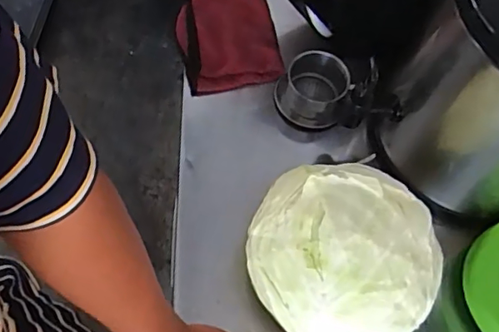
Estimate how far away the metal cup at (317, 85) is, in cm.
66.9
